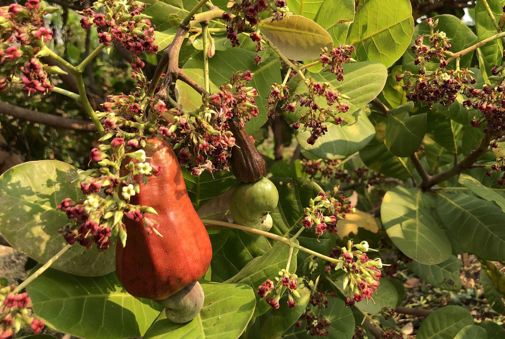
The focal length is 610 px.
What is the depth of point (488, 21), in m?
0.48
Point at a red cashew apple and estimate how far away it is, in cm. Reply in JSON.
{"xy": [174, 226], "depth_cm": 33.3}
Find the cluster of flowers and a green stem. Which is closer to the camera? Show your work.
Cluster of flowers: pixel (113, 178), depth ~ 30.3 cm
Green stem: pixel (271, 237), depth ~ 39.4 cm
Comparison: 30.3 < 39.4
Closer to the camera: cluster of flowers
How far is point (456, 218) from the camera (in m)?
0.52
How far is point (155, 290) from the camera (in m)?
0.34
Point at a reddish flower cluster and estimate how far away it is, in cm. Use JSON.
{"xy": [212, 126], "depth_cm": 33.2}
